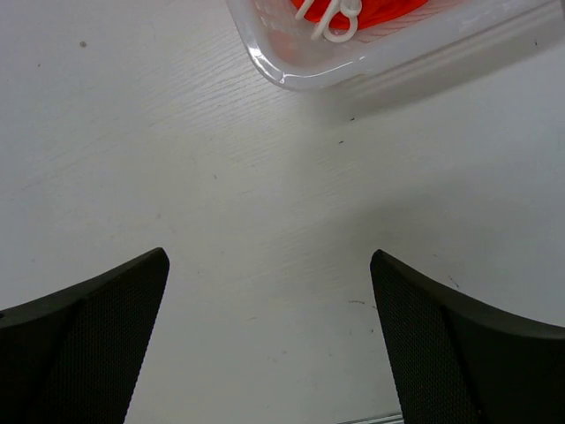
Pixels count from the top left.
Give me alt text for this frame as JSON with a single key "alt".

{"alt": "Wrist camera view of an open, empty gripper over a scuffed white surface, with a whitish plastic bin holding something red and white at the top edge"}

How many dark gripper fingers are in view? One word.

Two

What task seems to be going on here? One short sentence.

The gripper may be moving to or from the bin to pick or place an item, though it isn't holding anything now.

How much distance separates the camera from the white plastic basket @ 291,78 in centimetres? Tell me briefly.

The camera is separated from the white plastic basket @ 291,78 by 20.7 cm.

